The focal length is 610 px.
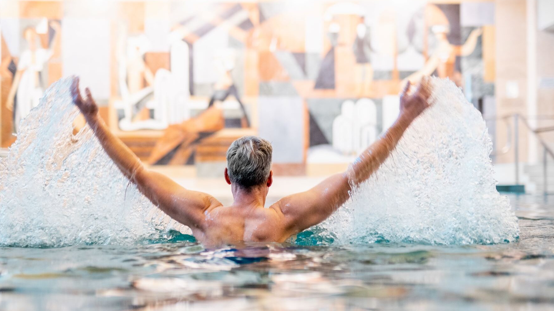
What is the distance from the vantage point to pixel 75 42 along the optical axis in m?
12.3

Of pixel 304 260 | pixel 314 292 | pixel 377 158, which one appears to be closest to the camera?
pixel 314 292

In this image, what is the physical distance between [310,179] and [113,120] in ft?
13.7

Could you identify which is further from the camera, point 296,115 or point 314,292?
point 296,115

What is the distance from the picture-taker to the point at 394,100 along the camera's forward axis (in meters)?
12.5

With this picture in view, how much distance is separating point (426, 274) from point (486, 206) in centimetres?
118

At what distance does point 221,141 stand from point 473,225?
373 inches

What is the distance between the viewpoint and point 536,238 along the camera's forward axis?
338cm

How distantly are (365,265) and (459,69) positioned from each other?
10.8 m

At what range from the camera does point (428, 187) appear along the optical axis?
3.43 meters

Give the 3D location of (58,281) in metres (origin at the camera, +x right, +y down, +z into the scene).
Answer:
(-0.78, 0.45, 2.19)

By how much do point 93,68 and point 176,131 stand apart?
2.08m

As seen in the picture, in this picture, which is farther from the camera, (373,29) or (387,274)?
(373,29)

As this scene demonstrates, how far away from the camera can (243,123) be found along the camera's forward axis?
12486mm

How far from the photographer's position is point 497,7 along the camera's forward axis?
41.5 feet

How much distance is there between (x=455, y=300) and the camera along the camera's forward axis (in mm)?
1835

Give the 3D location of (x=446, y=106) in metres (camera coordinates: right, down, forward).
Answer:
(0.92, -0.27, 3.33)

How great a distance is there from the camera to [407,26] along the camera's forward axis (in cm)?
1255

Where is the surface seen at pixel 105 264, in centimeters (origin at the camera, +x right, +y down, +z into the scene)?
(-72, 46, 257)

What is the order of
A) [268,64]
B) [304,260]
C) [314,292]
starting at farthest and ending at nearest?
[268,64]
[304,260]
[314,292]

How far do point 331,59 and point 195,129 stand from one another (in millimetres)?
3136

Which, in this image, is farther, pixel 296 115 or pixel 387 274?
pixel 296 115

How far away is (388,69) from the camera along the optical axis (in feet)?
41.2
